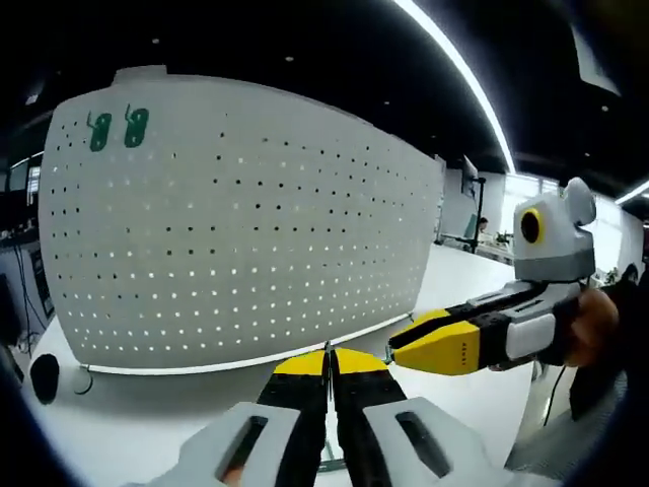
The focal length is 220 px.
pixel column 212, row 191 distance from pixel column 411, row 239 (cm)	36.5
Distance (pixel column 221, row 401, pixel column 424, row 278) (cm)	80.0
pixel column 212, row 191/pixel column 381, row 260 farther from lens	pixel column 381, row 260
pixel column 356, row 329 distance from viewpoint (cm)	39.0
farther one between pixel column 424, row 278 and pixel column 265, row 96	pixel column 424, row 278
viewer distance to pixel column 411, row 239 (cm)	41.3
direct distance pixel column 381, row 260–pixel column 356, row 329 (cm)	14.0
